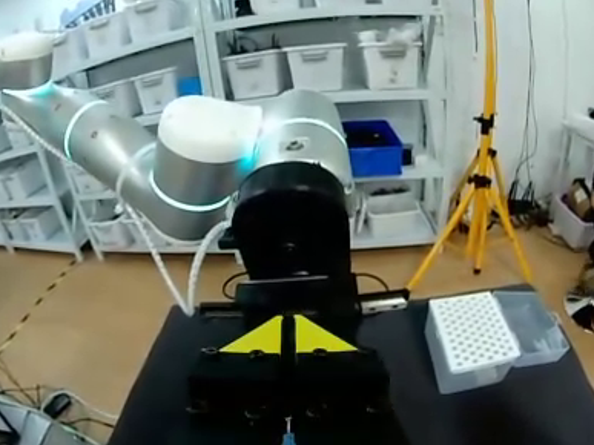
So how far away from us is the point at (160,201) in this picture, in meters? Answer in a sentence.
The camera is separated from the point at (160,201) by 0.334 m.

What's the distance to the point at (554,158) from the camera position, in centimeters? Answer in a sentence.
Looking through the camera, the point at (554,158) is about 190.0 cm away.

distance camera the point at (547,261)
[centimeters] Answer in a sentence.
Relative to the camera, the point at (547,261) sits at a depth of 157.8 cm.

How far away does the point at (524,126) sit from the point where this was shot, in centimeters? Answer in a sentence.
The camera is separated from the point at (524,126) by 183.0 cm.

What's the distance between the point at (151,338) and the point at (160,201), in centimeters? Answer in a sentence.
The 3D distance between the point at (151,338) and the point at (160,201) comes to 140.5 cm.

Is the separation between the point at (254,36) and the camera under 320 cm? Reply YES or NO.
YES

